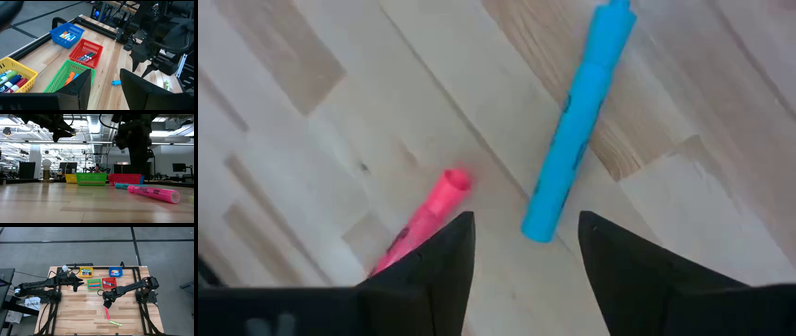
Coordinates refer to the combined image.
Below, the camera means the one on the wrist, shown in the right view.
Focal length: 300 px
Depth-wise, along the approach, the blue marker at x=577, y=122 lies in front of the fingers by 4.6 cm.
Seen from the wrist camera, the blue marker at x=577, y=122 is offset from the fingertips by 2.7 cm right.
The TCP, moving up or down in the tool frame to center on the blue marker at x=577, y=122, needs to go 2.7 cm up.
